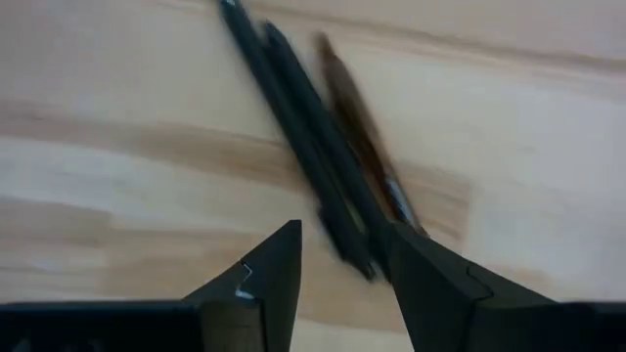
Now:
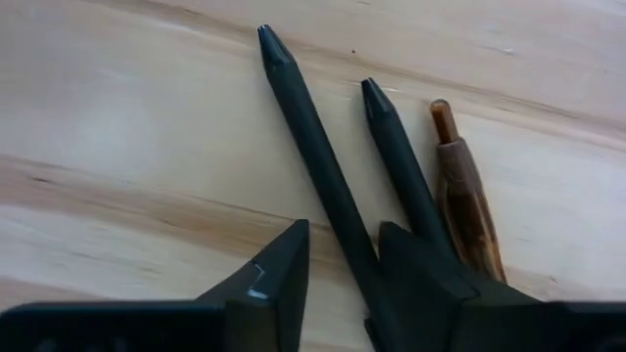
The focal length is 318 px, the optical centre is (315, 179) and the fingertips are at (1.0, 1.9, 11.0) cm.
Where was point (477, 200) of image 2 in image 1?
[358, 107]
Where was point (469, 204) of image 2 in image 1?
[352, 110]
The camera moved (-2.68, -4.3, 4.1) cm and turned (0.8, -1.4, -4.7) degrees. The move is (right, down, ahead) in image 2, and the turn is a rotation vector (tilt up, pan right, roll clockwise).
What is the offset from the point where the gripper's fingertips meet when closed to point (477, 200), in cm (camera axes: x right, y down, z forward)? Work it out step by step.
Match in image 1: (358, 107)
Lens distortion: small
Without the rotation = (358, 107) rotated by (-0.8, 1.4, 4.7) degrees = (371, 115)
Parallax in x = 371 − 477 = -106 px
Pixels from centre = 371 − 315 = 56 px
Depth = (focal length × move right − pixels from centre × move ahead) ÷ parallax = (318 × (-2.68) − 56 × 4.1) ÷ (-106) = (-852.24 − 229.6) ÷ (-106) = -1081.84 ÷ (-106) = 10.2 cm
Right of the camera = (x − centre x) × depth ÷ focal length = (477 − 315) × 10.2 ÷ 318 = 5.2 cm
Down from the camera = (y − centre y) × depth ÷ focal length = (200 − 179) × 10.2 ÷ 318 = 0.7 cm
From the fingertips = (right, down, depth) − fingertips = (5.2, 0.7, 10.2) − (1.0, 1.9, 11.0) = (4.2, -1.2, -0.8) cm
If I closed now, would that point be between the fingertips? maybe
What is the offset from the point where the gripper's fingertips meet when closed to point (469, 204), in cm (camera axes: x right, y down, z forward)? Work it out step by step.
Match in image 1: (352, 110)
Lens distortion: small
Without the rotation = (352, 110) rotated by (-0.8, 1.4, 4.7) degrees = (365, 118)
Parallax in x = 365 − 469 = -104 px
Pixels from centre = 365 − 315 = 50 px
Depth = (focal length × move right − pixels from centre × move ahead) ÷ parallax = (318 × (-2.68) − 50 × 4.1) ÷ (-104) = (-852.24 − 205) ÷ (-104) = -1057.24 ÷ (-104) = 10.2 cm
Right of the camera = (x − centre x) × depth ÷ focal length = (469 − 315) × 10.2 ÷ 318 = 4.9 cm
Down from the camera = (y − centre y) × depth ÷ focal length = (204 − 179) × 10.2 ÷ 318 = 0.8 cm
From the fingertips = (right, down, depth) − fingertips = (4.9, 0.8, 10.2) − (1.0, 1.9, 11.0) = (3.9, -1.1, -0.8) cm
If I closed now, would that point be between the fingertips? maybe
